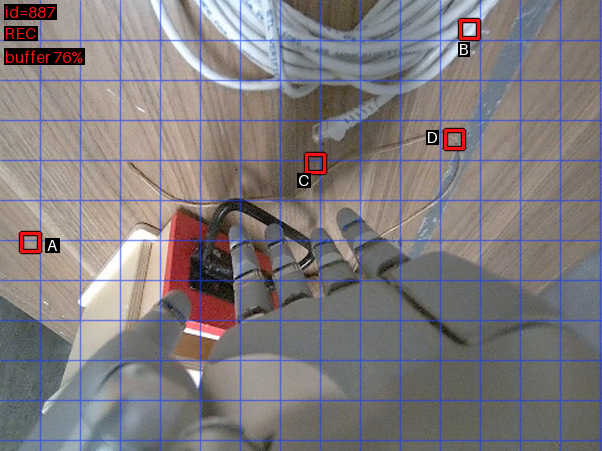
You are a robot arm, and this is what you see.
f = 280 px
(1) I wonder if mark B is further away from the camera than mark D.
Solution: No.
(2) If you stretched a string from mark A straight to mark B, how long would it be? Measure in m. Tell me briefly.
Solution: Approximately 0.350 meters.
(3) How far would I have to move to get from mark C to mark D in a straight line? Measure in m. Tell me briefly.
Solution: Best guess: 0.113 meters.
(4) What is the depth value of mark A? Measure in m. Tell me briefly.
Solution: Roughly 0.222 meters.
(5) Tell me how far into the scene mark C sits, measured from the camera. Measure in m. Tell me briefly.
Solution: Maybe 0.233 meters.
